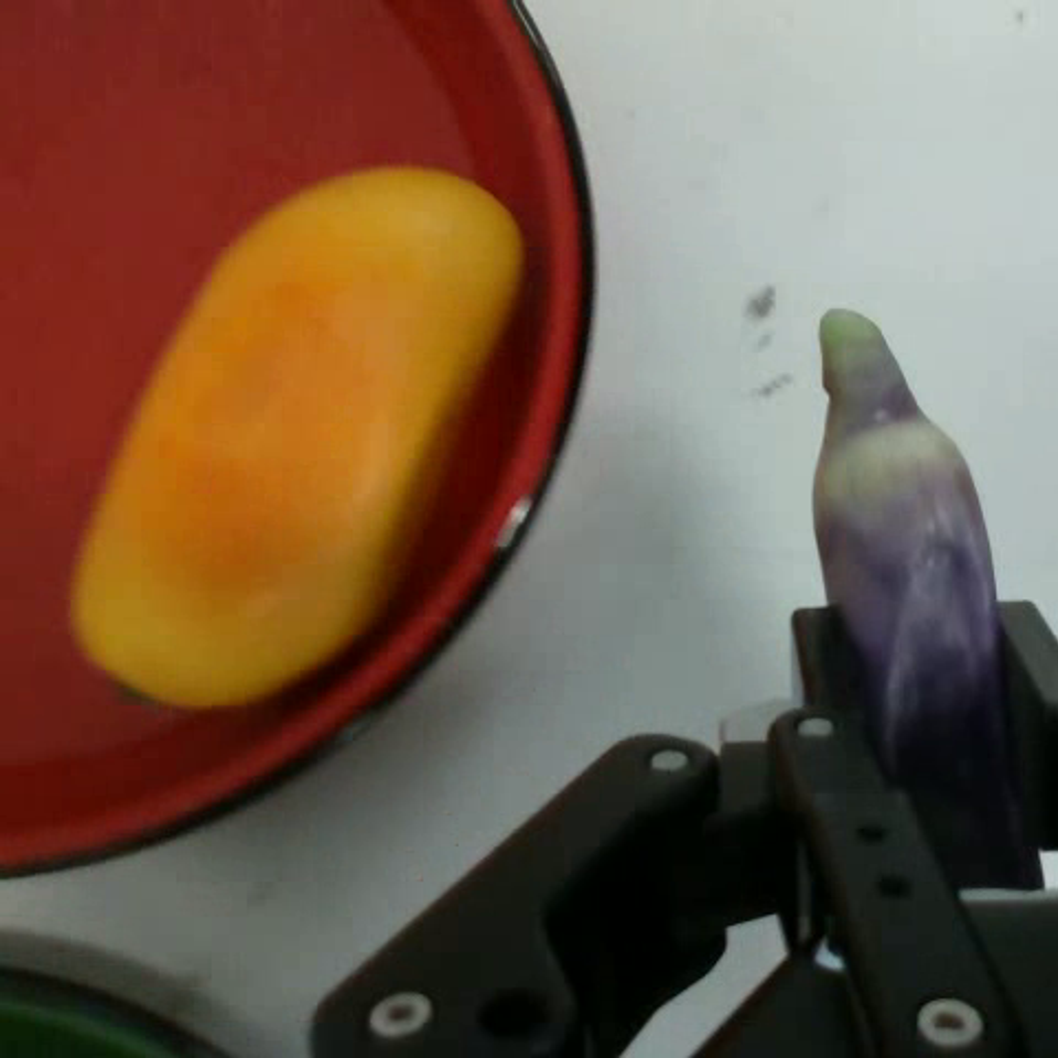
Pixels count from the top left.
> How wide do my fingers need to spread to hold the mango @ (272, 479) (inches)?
2.2 in wide.
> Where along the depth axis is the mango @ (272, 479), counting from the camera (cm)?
It's 25.0 cm away.
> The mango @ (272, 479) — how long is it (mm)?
Probably 114 mm.
